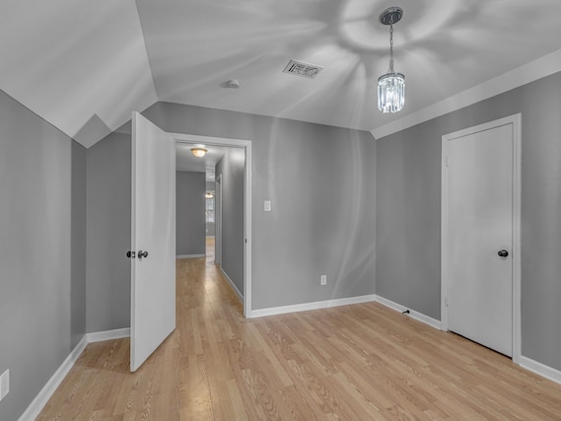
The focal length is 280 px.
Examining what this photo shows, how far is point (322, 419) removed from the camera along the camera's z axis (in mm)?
1679

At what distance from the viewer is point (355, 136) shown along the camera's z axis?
3818 millimetres

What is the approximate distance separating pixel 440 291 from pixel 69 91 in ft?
11.9

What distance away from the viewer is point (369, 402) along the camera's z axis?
1818 mm

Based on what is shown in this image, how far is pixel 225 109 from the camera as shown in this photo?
3198 mm

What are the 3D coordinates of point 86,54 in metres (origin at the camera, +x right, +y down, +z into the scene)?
(-1.09, -0.88, 1.64)

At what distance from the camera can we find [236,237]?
174 inches

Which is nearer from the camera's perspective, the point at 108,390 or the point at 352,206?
the point at 108,390

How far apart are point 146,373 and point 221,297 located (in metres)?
1.94

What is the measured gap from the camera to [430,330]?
2.90 m

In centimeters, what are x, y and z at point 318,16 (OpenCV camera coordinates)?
(23, -115, 167)

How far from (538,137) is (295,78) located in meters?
2.01

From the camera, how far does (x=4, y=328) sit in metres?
1.50

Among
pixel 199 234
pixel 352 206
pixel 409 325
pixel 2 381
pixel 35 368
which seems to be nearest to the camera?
pixel 2 381

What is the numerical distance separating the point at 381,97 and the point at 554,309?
2050 millimetres

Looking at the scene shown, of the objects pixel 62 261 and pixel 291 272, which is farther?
pixel 291 272

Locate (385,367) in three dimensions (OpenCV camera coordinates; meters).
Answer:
(0.85, 1.25, 2.22)

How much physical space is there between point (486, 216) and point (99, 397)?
3.38m

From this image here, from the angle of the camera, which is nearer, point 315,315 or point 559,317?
point 559,317

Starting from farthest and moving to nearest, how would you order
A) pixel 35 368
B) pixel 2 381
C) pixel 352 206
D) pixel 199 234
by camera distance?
pixel 199 234
pixel 352 206
pixel 35 368
pixel 2 381

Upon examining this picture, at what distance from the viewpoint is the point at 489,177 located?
2489 millimetres

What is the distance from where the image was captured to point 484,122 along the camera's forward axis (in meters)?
2.52

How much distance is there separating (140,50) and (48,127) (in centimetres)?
81
